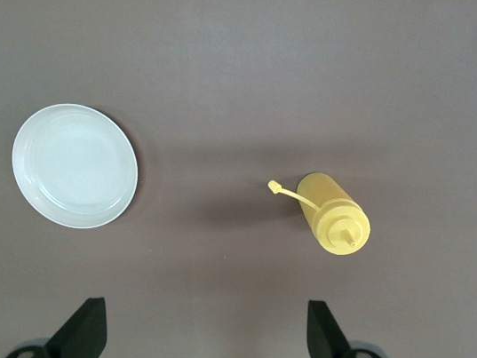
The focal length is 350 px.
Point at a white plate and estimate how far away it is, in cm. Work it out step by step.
Location: (75, 163)
Edge pixels: (12, 166), (137, 166)
Span in pixels = 137 - 12 = 125 px
Actual span ~ 19.8 cm
Depth = focal length * actual span / span in pixels = 350 * 19.8 / 125 = 55.4 cm
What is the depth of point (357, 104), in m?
0.513
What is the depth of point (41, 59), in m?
0.515
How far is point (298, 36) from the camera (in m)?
0.492
